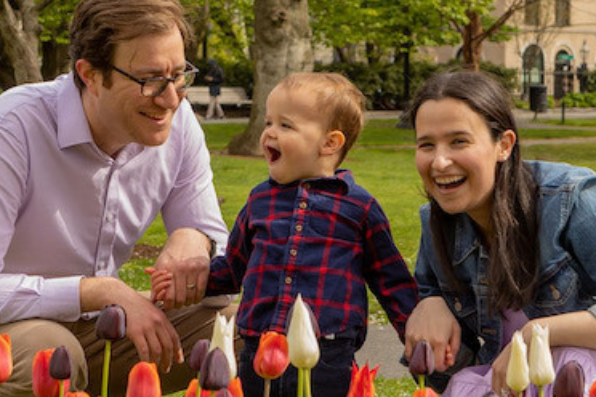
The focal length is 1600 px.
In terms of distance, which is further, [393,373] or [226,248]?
[393,373]

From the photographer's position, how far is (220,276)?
4369mm

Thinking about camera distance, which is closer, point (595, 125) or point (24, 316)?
point (24, 316)

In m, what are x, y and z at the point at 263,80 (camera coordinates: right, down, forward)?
(-0.42, -1.44, 19.65)

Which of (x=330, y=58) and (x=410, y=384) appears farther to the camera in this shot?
(x=330, y=58)

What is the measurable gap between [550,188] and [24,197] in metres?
1.44

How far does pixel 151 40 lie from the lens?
13.2ft

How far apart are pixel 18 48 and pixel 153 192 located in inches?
237

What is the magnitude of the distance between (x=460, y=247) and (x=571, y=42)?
67.4m

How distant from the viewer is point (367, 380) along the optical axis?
265cm

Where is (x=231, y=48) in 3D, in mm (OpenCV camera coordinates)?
(-1586, -3573, 38241)

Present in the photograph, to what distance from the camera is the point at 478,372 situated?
4068 mm

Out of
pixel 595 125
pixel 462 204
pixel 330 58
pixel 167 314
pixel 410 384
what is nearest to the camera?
pixel 462 204

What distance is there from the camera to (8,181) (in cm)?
428

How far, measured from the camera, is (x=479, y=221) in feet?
13.3

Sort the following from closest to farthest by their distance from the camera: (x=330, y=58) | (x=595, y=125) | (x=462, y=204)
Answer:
(x=462, y=204) < (x=595, y=125) < (x=330, y=58)

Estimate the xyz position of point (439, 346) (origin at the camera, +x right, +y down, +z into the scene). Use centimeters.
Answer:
(34, 35, 378)

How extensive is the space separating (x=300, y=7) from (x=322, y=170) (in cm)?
1555

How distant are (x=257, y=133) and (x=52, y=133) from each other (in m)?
18.9

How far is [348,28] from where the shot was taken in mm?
28981

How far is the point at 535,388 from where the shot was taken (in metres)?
3.90

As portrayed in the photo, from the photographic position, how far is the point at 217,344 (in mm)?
2567

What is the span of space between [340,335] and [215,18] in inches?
1148
